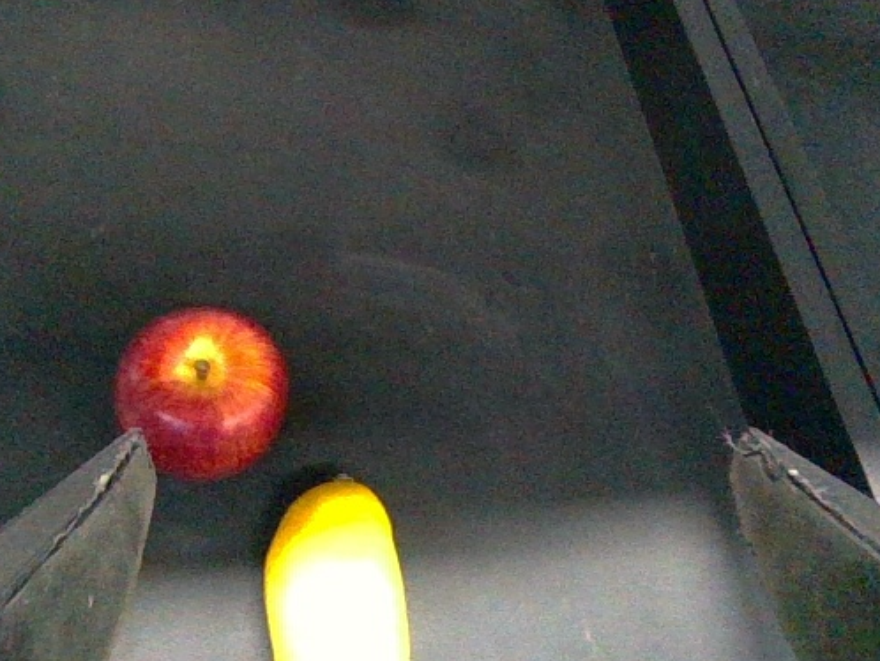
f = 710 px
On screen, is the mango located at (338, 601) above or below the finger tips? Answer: below
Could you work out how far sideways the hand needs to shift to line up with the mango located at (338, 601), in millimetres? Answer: left 22 mm
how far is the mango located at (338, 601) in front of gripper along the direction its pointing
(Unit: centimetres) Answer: 10.6 cm
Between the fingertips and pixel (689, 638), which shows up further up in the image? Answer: the fingertips
